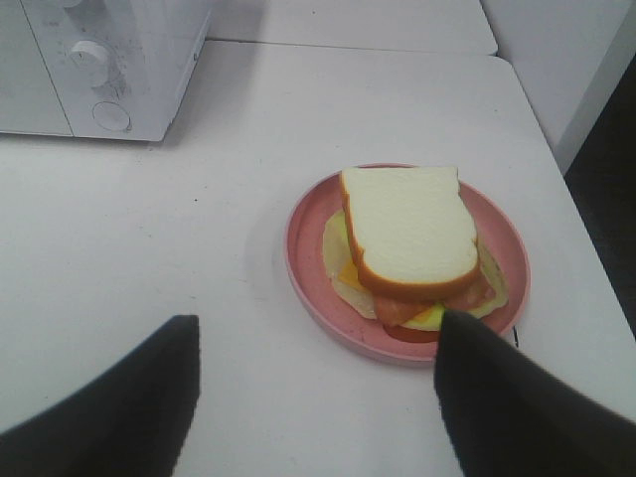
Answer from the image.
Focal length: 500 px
I need to know whether the sandwich located at (407, 224) is less than 0.52 metres from the hand's fingertips. Reply YES or NO.
YES.
What is the remaining forward travel for the fingers to reach the round pink plate located at (308, 258)?
0.29 metres.
